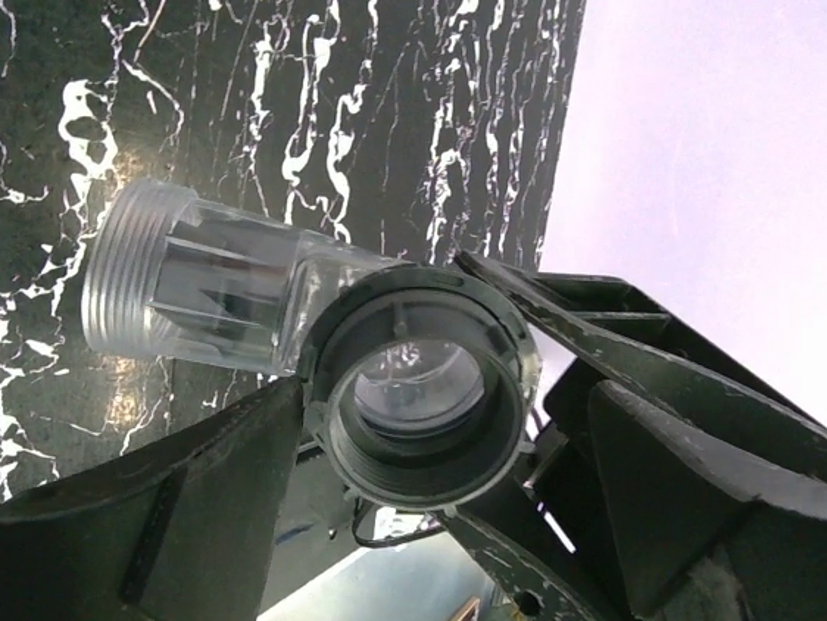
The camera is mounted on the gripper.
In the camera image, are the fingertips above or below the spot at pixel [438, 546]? In the camera image, the fingertips are above the spot at pixel [438, 546].
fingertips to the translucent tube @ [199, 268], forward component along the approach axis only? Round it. 3 cm more.
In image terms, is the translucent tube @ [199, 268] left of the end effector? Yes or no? yes
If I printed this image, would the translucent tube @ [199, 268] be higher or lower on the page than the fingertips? The translucent tube @ [199, 268] is higher in the image.
